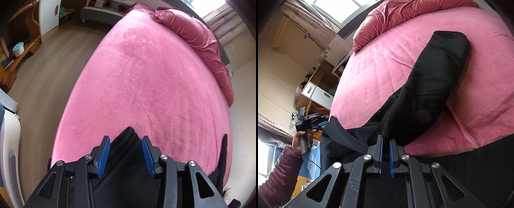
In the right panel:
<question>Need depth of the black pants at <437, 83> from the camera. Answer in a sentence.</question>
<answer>It's roughly 5.3 inches from the lens.</answer>
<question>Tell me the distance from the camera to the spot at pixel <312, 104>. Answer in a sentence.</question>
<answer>I'd estimate 42.9 inches.</answer>
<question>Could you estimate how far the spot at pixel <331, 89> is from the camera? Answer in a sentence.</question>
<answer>The depth is 67.6 inches.</answer>
